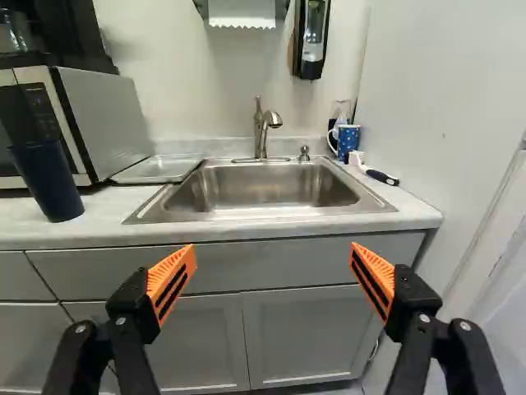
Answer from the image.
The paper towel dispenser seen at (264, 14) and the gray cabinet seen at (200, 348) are 101.4 cm apart.
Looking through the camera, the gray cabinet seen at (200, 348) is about 56.7 cm away.
